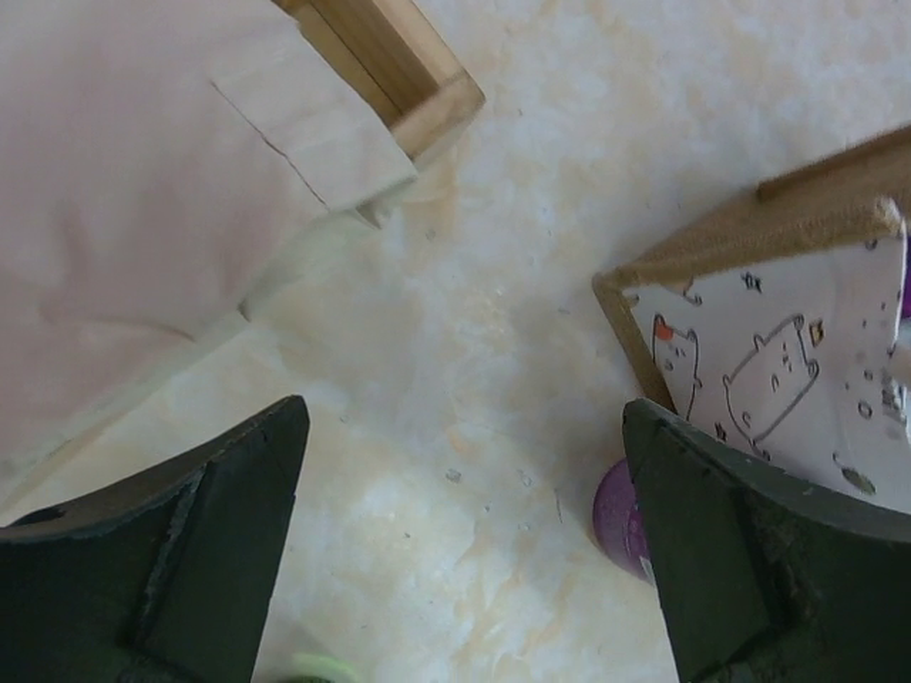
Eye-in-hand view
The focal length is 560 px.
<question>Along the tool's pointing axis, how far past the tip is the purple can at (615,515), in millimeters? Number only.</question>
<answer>32</answer>
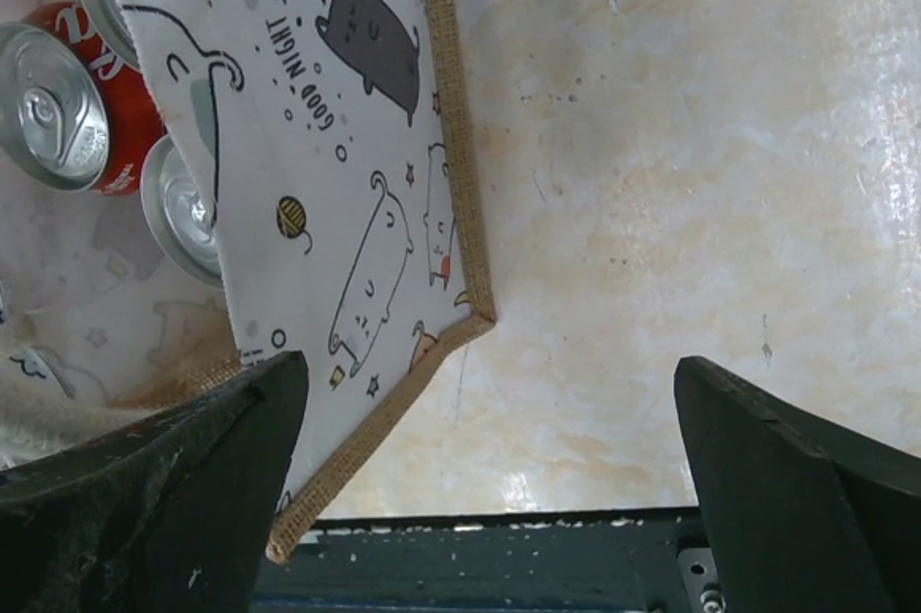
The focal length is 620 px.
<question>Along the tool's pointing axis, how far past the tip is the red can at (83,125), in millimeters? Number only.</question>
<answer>84</answer>
